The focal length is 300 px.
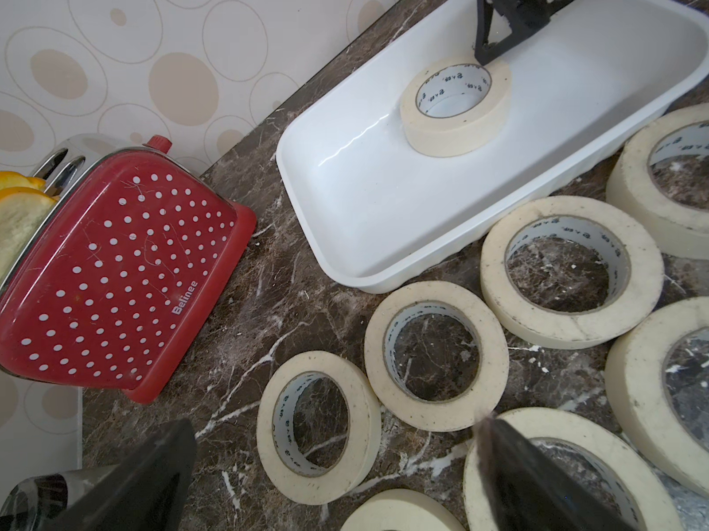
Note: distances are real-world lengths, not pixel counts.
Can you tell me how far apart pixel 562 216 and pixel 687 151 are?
0.127 metres

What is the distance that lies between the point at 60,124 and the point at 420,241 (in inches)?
21.74

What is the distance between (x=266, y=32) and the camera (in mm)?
484

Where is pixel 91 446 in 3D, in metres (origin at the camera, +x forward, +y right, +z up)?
(0.393, -0.367, -0.237)

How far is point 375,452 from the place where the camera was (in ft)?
0.859

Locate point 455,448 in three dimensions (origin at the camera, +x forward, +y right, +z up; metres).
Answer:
(0.255, 0.083, -0.143)

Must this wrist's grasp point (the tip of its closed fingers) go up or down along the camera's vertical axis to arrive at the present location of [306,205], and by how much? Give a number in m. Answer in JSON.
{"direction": "up", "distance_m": 0.114}

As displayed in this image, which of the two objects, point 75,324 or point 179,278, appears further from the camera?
point 179,278

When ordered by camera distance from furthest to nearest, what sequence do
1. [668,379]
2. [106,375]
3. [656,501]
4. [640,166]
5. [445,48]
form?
[445,48] → [106,375] → [640,166] → [668,379] → [656,501]

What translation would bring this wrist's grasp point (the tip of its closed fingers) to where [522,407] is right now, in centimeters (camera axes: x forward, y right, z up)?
(13.2, 12.8, -4.7)

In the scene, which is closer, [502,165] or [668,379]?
[668,379]

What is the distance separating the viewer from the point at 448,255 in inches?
11.62

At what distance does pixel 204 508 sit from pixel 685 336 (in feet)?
1.432

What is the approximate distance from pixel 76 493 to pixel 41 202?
266 millimetres

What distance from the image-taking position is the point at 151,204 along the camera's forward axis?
0.298 m

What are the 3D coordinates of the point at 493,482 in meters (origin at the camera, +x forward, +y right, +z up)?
(0.092, 0.041, -0.061)

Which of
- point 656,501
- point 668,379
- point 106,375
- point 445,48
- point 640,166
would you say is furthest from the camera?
point 445,48

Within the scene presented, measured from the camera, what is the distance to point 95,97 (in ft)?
1.388

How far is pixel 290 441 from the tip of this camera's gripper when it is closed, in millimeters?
234

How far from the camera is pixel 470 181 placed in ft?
1.108

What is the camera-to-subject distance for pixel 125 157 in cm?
27.9

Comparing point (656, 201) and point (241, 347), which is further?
point (241, 347)

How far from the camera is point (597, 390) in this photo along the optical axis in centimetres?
24.0

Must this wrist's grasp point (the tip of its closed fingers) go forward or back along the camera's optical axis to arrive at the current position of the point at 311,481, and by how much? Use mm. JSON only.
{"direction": "forward", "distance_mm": 154}

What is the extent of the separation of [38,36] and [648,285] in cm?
69.4

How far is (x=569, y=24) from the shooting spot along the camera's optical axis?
328 mm

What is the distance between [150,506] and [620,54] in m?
0.452
